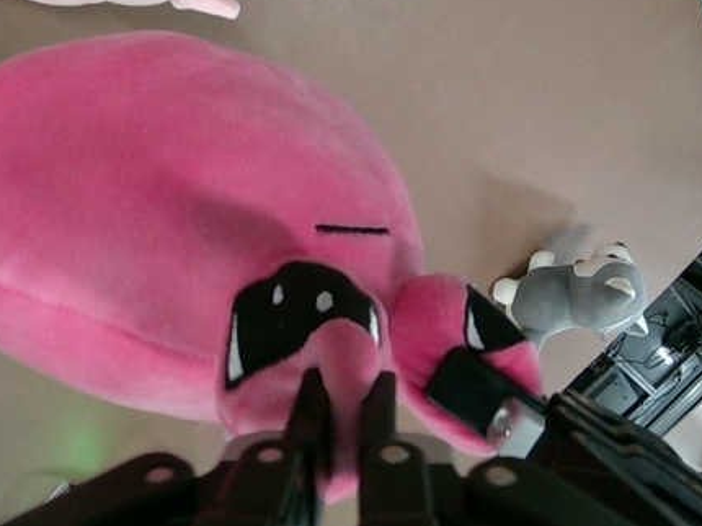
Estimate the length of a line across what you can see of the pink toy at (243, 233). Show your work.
Physical size ~ 12.5 cm
Edge pixels: (165, 414), (309, 85)
Size in the image = sqrt((309 - 165)**2 + (414 - 85)**2) = 359 px
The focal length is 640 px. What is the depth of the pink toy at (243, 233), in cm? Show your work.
Depth = focal length * physical size / size in the image = 640 * 12.5 / 359 = 22.3 cm
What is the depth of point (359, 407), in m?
0.14
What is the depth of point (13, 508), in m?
0.71
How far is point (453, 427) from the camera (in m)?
0.27
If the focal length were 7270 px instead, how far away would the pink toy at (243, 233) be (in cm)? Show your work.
Depth = focal length * physical size / size in the image = 7270 * 12.5 / 359 = 253.1 cm
